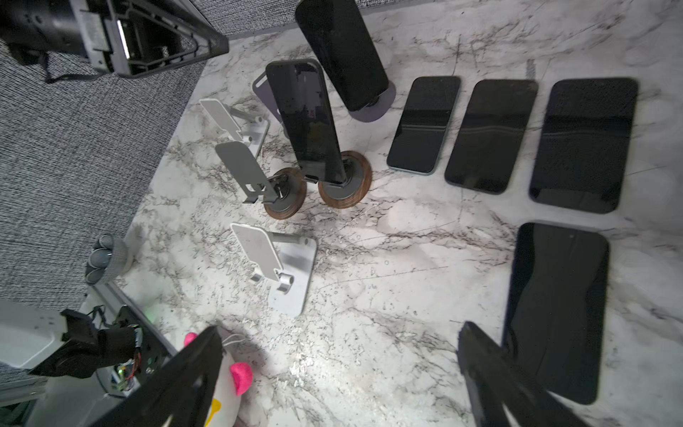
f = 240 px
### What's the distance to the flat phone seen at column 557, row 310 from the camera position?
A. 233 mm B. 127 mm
A.

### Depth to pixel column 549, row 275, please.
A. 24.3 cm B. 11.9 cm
A.

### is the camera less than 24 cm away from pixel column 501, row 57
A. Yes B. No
B.

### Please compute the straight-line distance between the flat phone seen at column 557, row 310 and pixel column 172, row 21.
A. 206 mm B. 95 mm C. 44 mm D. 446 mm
D.

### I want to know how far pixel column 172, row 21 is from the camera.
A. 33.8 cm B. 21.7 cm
B.

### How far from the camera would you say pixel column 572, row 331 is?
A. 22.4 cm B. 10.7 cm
A.

